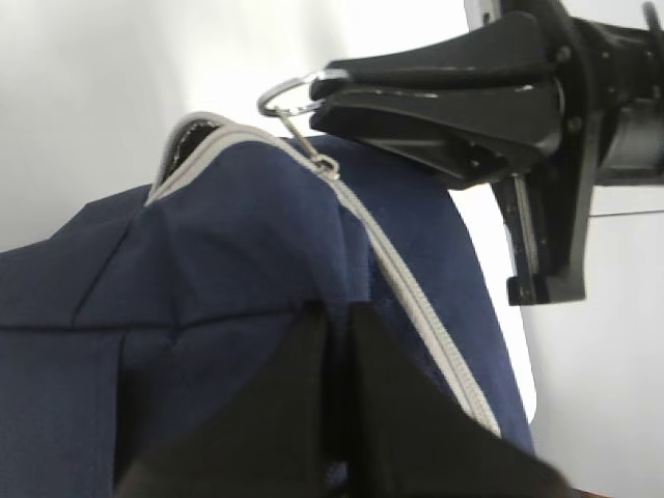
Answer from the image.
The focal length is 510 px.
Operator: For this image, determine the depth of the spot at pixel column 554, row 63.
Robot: ~6.9 in
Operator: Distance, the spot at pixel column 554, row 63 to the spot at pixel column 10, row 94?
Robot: ~10.6 in
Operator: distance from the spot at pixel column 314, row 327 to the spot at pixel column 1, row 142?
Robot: ~9.9 in
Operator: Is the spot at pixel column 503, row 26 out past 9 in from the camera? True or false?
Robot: false
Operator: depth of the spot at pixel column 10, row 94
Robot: ~11.0 in
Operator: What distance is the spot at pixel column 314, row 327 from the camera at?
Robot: ~4.0 in
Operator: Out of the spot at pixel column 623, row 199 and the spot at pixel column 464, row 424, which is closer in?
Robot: the spot at pixel column 464, row 424
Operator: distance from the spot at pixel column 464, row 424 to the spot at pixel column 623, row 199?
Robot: ~25.9 in
